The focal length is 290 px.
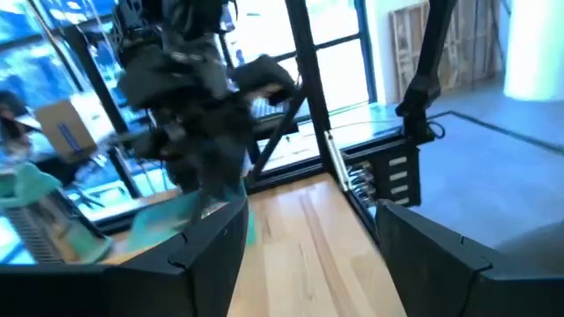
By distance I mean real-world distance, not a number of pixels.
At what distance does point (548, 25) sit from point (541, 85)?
49.1 centimetres

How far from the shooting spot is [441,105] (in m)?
3.020

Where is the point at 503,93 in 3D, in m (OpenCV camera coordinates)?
(2.227, -0.688, 2.870)

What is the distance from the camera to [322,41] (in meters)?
3.315

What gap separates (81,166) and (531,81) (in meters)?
3.803

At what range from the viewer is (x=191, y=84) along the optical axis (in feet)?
0.861

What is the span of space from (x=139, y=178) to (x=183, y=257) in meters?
2.553

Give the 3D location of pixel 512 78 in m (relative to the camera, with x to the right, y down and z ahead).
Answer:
(2.171, -0.787, 2.688)

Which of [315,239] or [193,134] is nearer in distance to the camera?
[193,134]

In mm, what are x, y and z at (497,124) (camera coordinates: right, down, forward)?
(1780, -308, 2362)

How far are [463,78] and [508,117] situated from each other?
3.414 ft

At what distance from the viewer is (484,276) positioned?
5.6 centimetres

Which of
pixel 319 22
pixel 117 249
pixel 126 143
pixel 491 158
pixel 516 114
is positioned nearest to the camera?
pixel 117 249

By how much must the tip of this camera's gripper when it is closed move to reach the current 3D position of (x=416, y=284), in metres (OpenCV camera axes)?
(0.027, 0.015, -0.031)

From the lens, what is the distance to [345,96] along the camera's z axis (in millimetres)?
3559

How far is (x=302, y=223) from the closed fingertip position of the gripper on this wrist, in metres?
0.488

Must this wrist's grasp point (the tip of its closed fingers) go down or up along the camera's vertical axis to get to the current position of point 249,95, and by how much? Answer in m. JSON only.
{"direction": "up", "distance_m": 0.083}

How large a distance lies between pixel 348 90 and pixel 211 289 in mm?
3670

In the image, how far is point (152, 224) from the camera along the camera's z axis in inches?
26.37

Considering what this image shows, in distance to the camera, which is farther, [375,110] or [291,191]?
[375,110]

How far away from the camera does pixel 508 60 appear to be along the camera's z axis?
105.68 inches

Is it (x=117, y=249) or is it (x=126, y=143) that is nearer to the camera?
(x=117, y=249)

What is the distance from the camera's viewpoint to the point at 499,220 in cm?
147.8

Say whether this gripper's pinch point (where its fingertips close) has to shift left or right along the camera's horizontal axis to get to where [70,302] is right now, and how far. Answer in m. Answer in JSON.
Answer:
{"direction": "left", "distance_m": 0.038}

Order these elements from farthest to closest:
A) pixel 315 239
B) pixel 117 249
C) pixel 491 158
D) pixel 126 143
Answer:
pixel 491 158 → pixel 126 143 → pixel 117 249 → pixel 315 239

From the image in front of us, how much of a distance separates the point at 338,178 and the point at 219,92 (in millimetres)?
455

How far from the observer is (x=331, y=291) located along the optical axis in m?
0.425
